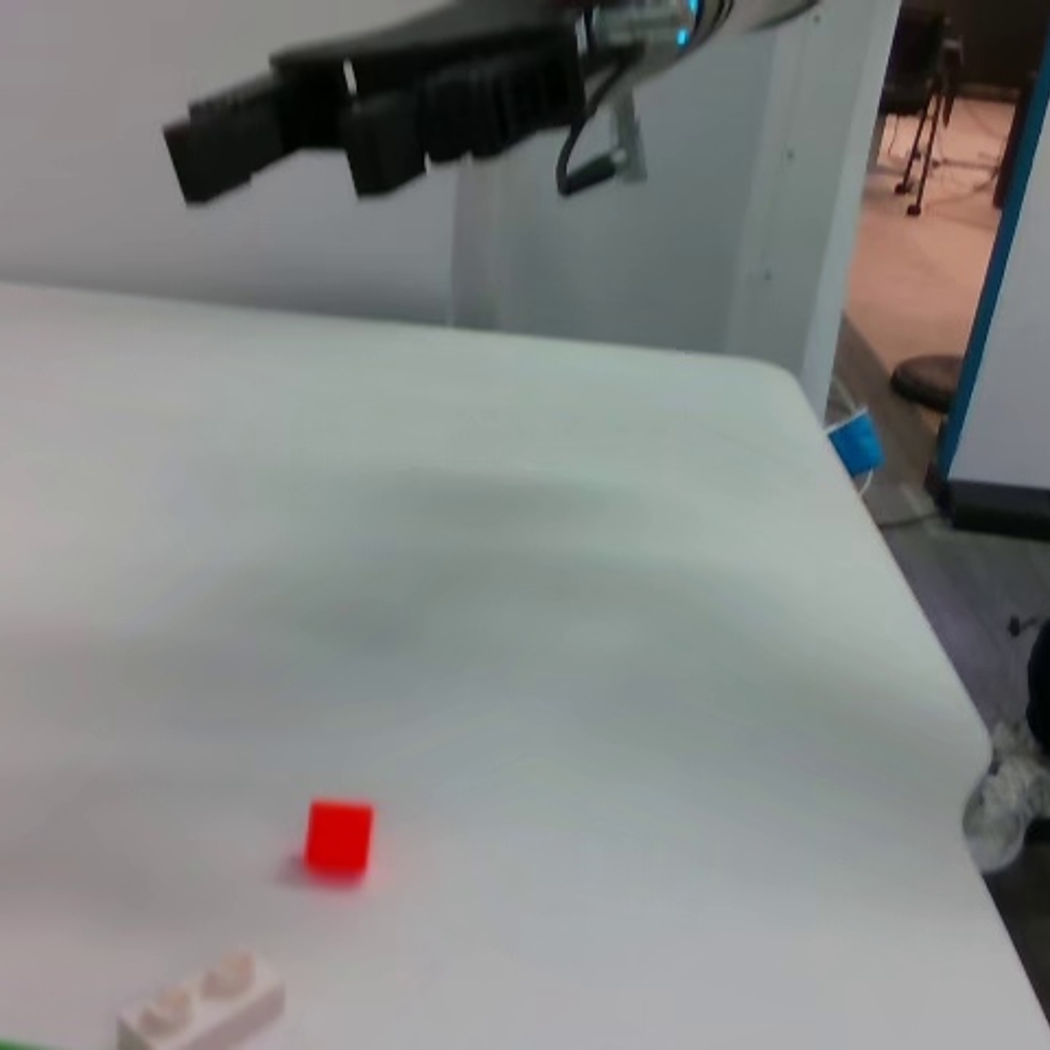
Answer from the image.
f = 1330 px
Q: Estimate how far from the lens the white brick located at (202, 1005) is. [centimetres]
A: 28.1 cm.
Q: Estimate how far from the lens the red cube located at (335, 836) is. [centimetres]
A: 33.4 cm.
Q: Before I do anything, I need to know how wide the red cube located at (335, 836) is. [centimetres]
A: 1.7 cm.
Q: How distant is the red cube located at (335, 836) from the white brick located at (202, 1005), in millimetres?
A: 61 mm.
